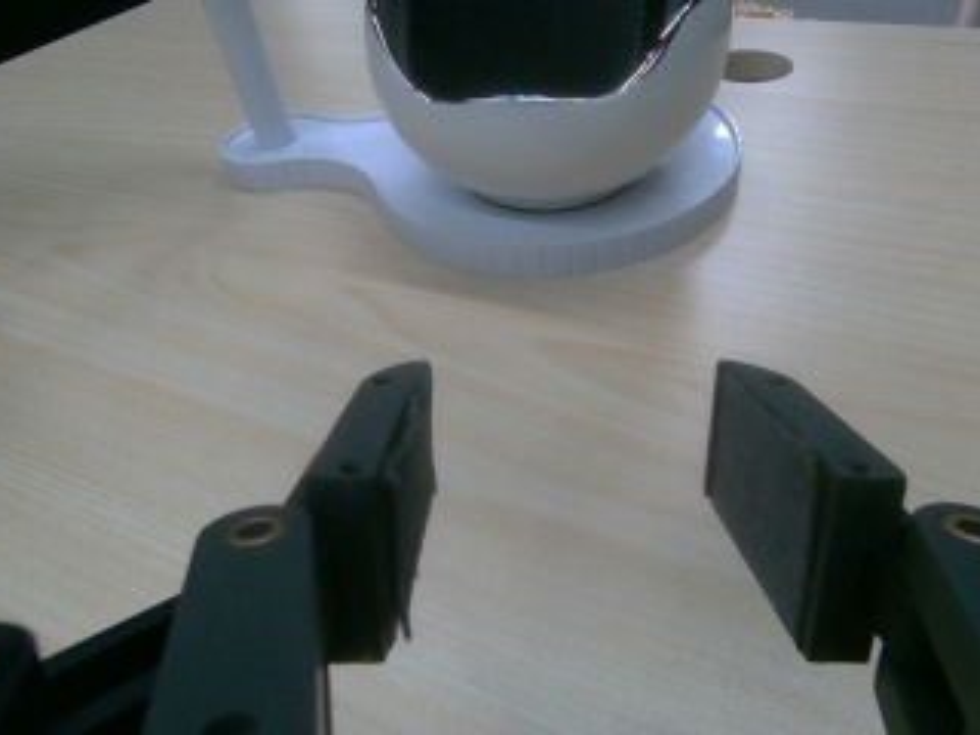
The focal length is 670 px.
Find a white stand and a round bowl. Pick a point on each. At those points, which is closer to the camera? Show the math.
White stand: pixel (292, 151), depth ≈ 33.0 cm
Round bowl: pixel (540, 102), depth ≈ 21.0 cm
Depths: 21.0 < 33.0
Closer to the camera: round bowl
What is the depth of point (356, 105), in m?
0.399
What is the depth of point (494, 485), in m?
0.192
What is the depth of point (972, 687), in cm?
5.3
